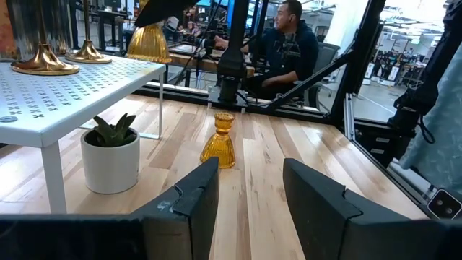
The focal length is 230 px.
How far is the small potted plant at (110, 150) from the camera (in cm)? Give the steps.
True size: about 9.8 cm
Endpoints: (108, 124), (115, 193)
Apparent size = sqrt((115 - 108)^2 + (193 - 124)^2) = 69 px
Distance = focal length * true size / apparent size = 230 * 9.8 / 69 = 32.7 cm
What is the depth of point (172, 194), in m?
0.070
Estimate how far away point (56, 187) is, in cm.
18.9
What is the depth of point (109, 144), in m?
0.323
